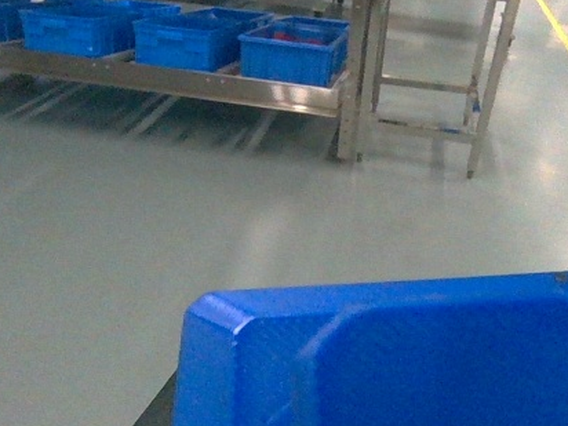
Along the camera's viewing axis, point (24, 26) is 2.23 m out.
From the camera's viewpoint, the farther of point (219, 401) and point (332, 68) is point (332, 68).
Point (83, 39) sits 2.20 m from the camera.
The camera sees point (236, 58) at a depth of 2.45 m.
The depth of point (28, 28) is 2.23 m.
